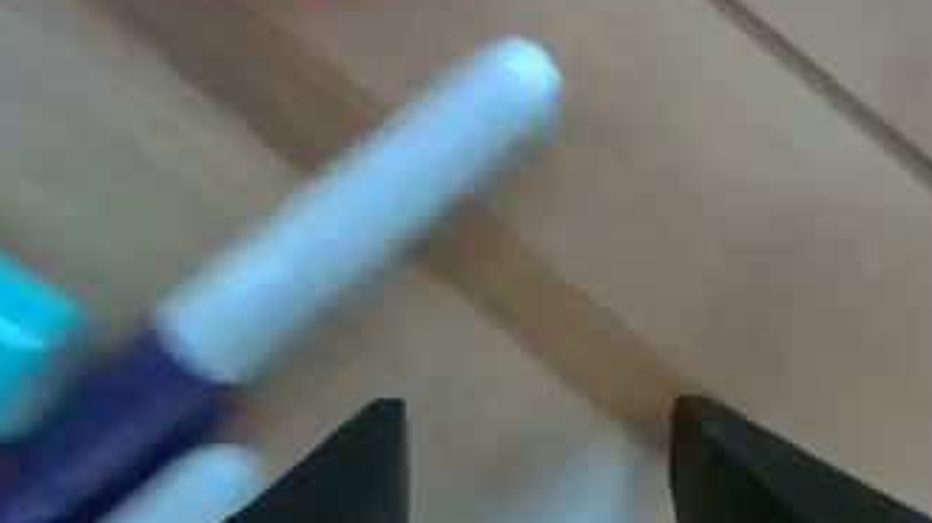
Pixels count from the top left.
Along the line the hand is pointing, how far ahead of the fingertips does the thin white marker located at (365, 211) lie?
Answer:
The fingertips would draw even with the thin white marker located at (365, 211) after a forward move of 5 mm.
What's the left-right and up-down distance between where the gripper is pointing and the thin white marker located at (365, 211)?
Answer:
Relative to where the gripper currently aims, the thin white marker located at (365, 211) lies 23 mm left and 28 mm up.
